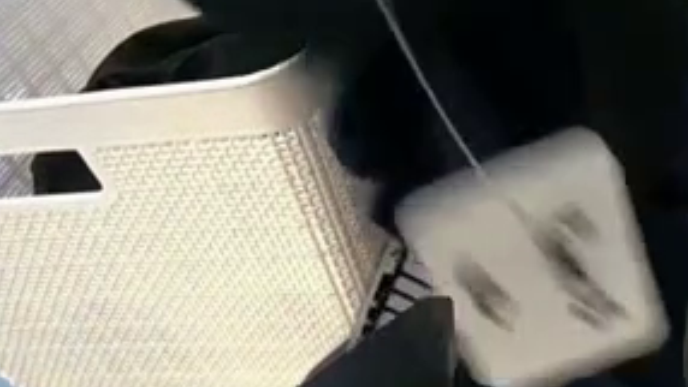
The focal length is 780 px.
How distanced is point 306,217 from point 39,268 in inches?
5.91

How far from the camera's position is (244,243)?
1.160ft

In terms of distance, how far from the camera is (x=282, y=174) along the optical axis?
31.6cm

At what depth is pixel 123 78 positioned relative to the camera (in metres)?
0.40

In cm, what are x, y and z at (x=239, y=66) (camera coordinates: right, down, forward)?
(-4.7, -6.0, 38.2)

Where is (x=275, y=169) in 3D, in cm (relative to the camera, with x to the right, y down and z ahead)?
(-2.5, -0.9, 31.5)

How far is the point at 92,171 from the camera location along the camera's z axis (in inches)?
13.53

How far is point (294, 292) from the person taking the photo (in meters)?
0.37

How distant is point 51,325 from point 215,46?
0.576 feet

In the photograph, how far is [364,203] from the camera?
0.35 meters

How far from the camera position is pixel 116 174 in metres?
0.34

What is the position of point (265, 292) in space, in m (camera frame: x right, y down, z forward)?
(-0.035, 0.046, 0.376)

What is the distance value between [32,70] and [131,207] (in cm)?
26.7

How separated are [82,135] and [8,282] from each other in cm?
13.0

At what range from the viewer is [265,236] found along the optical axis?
347mm

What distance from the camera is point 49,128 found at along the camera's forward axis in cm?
32.9
